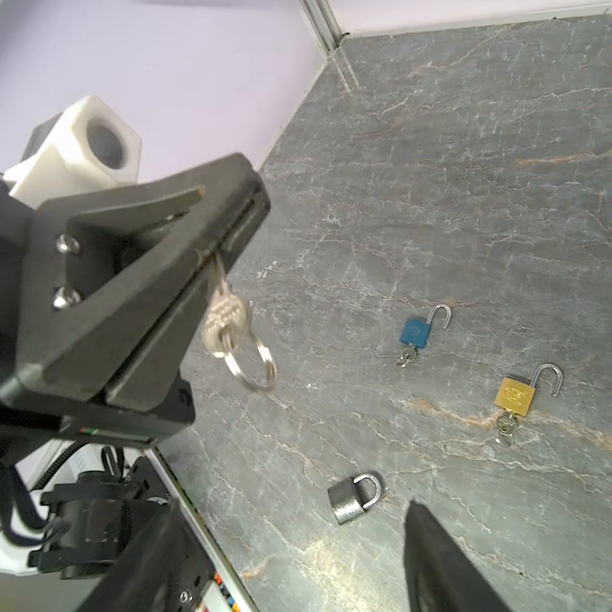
**What's the distance from the claw tips to the grey padlock located at x=352, y=500? Round it. Tell me briefly.**
11 in, roughly.

**Question for the scene: gripper goes 20 in ahead in its facing direction — is the blue padlock located at x=417, y=331 still beyond it?**
no

**lateral delta fingertips to the brass padlock located at x=514, y=395
Round it. Tell me briefly.**
Estimate: 7 in right.

**How much approach distance remains between the fingertips and the brass padlock located at x=514, y=395? Round it. Tell me briefly.**
Estimated 8 in.

